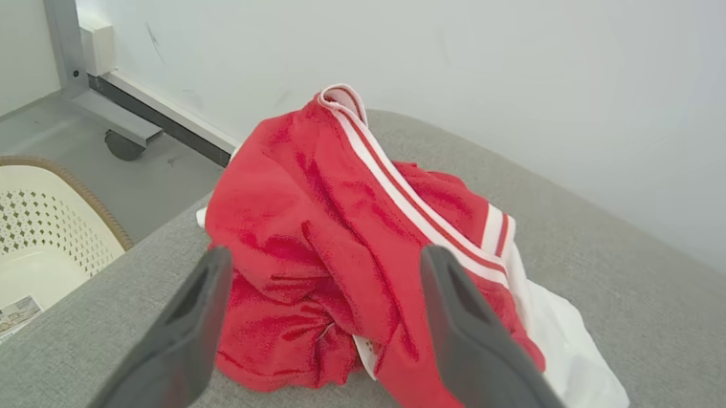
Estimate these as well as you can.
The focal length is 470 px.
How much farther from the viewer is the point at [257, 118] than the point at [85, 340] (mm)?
Estimated 505mm.
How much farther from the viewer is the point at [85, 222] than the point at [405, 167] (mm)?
Estimated 240mm.
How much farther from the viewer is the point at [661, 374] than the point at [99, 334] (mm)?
Estimated 51mm.
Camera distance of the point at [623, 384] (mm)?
About 260mm.
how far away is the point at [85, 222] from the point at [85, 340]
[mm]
Somewhere around 372mm.
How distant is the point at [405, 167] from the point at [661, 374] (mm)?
approx 195mm
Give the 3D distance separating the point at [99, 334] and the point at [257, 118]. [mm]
I get 542mm.
